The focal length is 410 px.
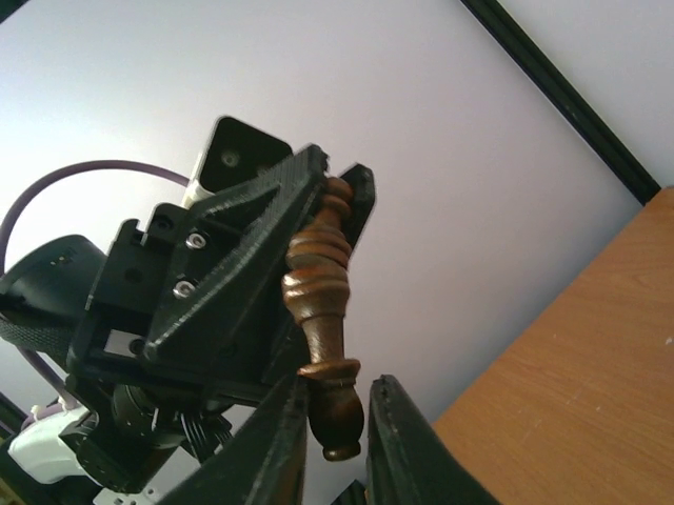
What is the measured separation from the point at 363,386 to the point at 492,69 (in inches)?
23.54

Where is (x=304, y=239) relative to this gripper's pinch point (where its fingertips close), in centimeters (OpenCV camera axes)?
(-0.9, -3.5, 0.7)

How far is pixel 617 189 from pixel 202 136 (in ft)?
2.445

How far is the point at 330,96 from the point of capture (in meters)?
0.693

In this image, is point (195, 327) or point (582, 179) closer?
point (195, 327)

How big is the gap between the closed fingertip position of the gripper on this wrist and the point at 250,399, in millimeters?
69

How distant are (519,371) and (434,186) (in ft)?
1.070

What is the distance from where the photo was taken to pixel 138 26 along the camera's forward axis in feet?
2.141

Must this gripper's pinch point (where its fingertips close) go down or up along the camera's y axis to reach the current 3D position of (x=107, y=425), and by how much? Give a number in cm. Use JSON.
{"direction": "down", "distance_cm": 7.0}

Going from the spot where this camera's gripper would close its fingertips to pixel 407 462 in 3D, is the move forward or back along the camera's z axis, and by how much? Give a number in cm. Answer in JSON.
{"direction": "back", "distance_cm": 3.9}

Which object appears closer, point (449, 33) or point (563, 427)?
point (563, 427)

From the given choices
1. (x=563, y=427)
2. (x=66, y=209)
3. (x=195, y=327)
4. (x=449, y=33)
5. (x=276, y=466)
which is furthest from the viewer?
(x=449, y=33)

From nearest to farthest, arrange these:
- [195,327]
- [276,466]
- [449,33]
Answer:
[276,466] < [195,327] < [449,33]

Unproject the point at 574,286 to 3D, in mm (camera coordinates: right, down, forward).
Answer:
(385, 59, 662)

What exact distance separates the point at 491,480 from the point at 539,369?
16.9 centimetres

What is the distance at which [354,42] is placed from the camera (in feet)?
2.280

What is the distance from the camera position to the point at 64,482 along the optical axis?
0.395m

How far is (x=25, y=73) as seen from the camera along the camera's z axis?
2.079ft

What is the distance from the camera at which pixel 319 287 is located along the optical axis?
0.315ft

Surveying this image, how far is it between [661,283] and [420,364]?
1.208 ft

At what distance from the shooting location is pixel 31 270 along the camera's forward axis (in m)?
0.203

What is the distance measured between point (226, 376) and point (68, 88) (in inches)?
27.45

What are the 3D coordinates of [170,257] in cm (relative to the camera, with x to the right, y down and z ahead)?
(-6.7, 0.3, 16.4)

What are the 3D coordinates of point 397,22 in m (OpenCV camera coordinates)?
(0.105, -0.392, 0.702)

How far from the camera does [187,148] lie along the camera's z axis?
66.8cm

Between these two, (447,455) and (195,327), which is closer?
(447,455)

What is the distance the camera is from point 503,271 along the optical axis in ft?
2.398
